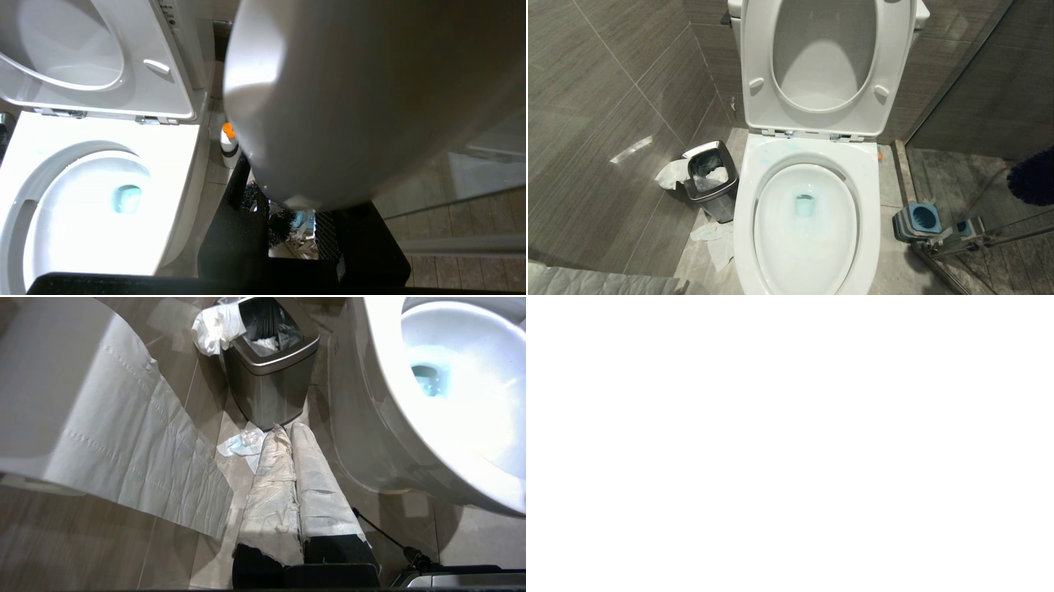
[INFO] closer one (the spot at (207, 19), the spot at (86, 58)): the spot at (86, 58)
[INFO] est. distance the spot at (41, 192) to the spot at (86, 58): 347 mm
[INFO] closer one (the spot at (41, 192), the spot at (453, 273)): the spot at (41, 192)
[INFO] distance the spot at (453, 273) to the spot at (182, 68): 1091 mm
